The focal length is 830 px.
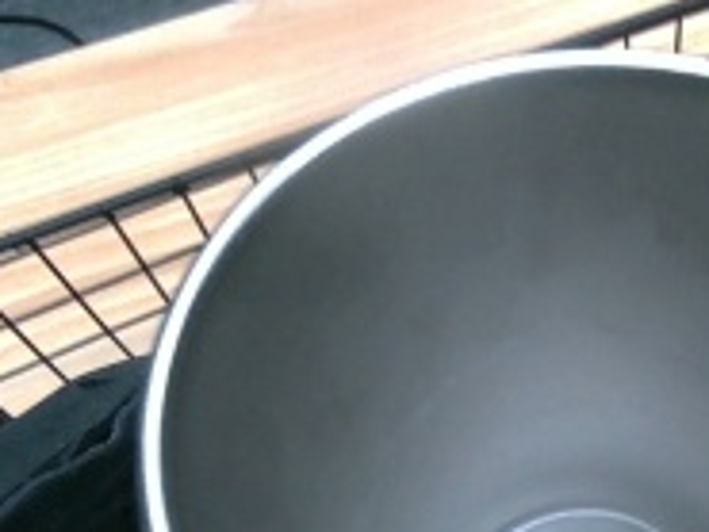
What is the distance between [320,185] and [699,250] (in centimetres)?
5.6

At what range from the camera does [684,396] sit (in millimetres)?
130

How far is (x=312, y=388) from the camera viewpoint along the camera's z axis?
0.109m

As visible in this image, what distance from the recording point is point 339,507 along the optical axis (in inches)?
4.59

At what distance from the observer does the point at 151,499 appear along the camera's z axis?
2.76 inches

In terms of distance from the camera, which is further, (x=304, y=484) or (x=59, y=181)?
(x=59, y=181)

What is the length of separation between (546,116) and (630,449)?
0.246 feet

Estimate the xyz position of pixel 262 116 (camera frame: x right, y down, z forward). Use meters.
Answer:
(-0.028, -0.048, 0.284)

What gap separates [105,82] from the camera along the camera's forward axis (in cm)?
31.1

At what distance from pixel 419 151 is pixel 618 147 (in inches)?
1.07

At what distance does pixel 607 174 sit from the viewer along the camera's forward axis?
109 mm

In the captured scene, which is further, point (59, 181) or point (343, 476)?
point (59, 181)

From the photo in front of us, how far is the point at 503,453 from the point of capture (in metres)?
0.149

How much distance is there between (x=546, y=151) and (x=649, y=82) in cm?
2.0

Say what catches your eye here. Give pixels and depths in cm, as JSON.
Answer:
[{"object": "steel cup", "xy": [615, 426], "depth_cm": 14.5}]

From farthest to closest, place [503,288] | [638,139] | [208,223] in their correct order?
[208,223], [503,288], [638,139]

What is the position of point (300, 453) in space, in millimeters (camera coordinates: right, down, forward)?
(-6, 24, 107)

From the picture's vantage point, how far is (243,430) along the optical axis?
0.313 feet
